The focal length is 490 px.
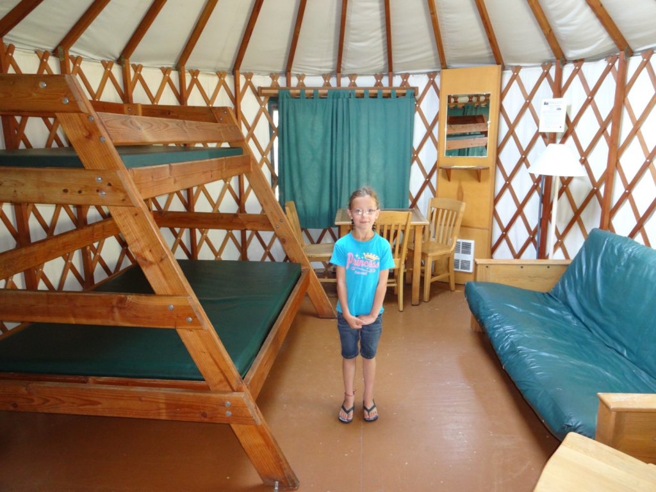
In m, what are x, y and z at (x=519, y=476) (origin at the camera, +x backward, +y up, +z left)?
(-1.76, -0.83, -0.69)

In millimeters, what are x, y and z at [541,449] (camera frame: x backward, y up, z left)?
(-1919, -802, -840)

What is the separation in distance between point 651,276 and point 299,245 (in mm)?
1940

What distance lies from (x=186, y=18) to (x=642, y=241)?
354cm

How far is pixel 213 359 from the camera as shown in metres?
1.65

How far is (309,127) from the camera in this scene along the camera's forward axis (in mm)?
4145

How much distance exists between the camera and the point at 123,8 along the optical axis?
10.1ft

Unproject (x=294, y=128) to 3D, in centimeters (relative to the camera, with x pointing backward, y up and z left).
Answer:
(-415, 100, 29)

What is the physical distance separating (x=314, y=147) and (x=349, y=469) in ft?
9.57

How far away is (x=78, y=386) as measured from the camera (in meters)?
1.70

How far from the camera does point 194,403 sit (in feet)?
5.51

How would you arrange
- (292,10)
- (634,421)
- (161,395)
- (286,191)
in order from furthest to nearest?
1. (286,191)
2. (292,10)
3. (161,395)
4. (634,421)

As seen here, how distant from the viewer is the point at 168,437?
79.6 inches

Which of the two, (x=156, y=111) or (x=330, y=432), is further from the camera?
(x=156, y=111)

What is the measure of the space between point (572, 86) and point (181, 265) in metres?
3.11

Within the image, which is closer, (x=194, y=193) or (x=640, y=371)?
(x=640, y=371)

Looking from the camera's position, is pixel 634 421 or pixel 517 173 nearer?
pixel 634 421

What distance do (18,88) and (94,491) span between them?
134cm

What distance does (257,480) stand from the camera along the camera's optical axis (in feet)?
5.77

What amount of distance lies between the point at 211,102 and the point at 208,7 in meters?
0.88

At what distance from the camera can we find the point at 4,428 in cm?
207

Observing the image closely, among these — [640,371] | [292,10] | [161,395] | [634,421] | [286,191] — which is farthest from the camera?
[286,191]

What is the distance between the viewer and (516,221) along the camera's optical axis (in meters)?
4.02
